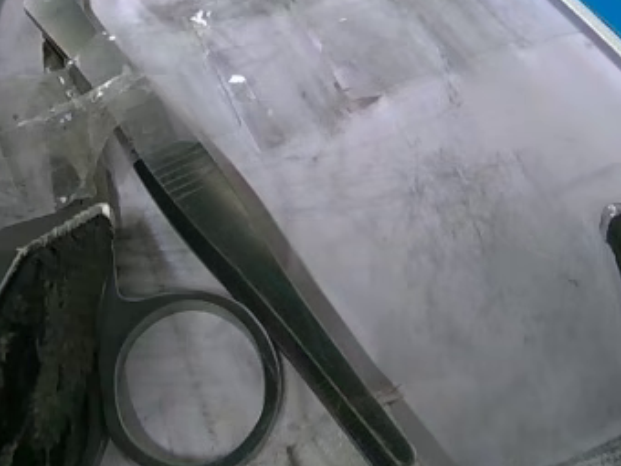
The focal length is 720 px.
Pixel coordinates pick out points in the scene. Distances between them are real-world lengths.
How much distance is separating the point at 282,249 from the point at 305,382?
21 mm

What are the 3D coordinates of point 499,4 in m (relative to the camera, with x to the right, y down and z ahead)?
(0.036, -0.044, 0.137)

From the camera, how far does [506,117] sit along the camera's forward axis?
0.121 meters

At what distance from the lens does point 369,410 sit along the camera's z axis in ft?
0.309

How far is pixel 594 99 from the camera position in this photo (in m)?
0.123

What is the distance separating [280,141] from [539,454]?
60 millimetres

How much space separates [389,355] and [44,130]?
0.209 feet

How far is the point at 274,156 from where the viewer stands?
0.116 metres

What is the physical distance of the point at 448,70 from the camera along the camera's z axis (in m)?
0.126

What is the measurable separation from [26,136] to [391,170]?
0.190 ft

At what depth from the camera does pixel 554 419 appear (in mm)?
95

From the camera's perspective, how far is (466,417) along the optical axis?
0.094 metres

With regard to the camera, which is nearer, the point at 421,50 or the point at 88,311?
the point at 88,311

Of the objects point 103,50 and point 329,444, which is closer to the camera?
point 329,444

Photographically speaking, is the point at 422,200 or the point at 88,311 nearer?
the point at 88,311

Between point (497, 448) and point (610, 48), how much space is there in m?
0.078

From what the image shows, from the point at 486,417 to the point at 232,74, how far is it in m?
0.070

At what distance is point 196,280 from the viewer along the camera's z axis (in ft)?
0.344

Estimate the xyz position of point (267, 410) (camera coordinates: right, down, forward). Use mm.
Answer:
(-6, 23, 95)

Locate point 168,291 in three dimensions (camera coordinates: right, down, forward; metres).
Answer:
(-0.020, 0.008, 0.103)

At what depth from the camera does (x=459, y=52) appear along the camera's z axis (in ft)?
0.423
